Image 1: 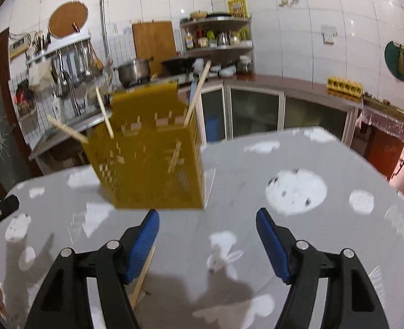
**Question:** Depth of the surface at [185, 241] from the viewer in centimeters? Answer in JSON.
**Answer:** {"value_cm": 20.2}

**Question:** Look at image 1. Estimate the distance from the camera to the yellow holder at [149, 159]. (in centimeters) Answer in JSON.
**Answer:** {"value_cm": 20.1}

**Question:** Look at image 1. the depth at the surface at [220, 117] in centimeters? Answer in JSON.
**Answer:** {"value_cm": 150.7}

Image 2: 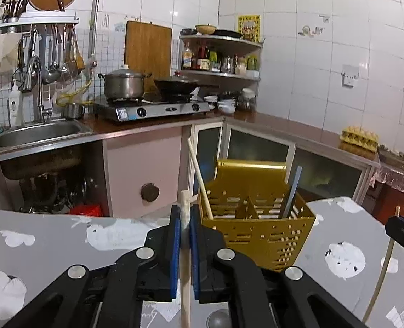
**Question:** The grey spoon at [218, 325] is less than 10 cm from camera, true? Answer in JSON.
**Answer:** {"value": false}

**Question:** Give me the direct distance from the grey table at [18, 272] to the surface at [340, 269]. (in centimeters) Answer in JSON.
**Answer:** {"value_cm": 53.8}

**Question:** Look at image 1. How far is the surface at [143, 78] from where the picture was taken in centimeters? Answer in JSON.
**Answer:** {"value_cm": 108.8}

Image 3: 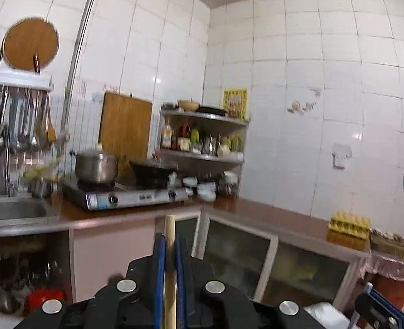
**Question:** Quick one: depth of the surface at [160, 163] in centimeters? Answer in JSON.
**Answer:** {"value_cm": 148.5}

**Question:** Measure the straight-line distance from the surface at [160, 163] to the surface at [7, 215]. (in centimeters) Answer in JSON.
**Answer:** {"value_cm": 94.9}

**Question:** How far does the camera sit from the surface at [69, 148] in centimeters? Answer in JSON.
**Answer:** {"value_cm": 134.6}

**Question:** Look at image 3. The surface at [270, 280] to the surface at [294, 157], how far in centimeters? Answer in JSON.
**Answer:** {"value_cm": 95.3}

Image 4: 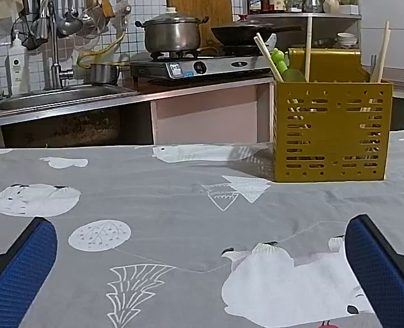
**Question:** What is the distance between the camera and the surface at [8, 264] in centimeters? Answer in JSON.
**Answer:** {"value_cm": 8.0}

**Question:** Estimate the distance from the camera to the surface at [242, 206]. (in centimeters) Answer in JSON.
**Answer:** {"value_cm": 38.3}

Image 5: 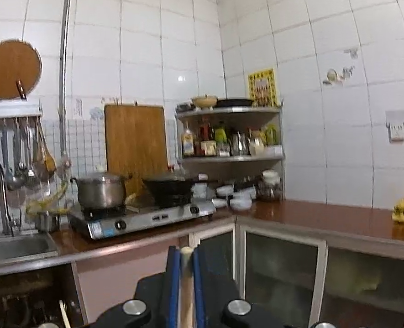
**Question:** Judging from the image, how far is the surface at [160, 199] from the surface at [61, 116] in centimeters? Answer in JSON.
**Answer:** {"value_cm": 74.8}

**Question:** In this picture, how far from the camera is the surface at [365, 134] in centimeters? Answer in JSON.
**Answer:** {"value_cm": 147.9}

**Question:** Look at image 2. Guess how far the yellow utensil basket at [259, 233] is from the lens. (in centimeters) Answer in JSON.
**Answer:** {"value_cm": 24.8}

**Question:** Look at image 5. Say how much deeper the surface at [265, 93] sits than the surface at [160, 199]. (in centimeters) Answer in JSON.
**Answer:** {"value_cm": 50.3}

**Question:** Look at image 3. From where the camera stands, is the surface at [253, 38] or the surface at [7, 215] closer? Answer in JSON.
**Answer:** {"value": "surface at [7, 215]"}

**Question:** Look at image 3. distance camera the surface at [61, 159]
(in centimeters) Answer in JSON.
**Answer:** {"value_cm": 128.7}

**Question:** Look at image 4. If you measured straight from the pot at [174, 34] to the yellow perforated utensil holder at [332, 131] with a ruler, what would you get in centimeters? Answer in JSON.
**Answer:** {"value_cm": 111.7}

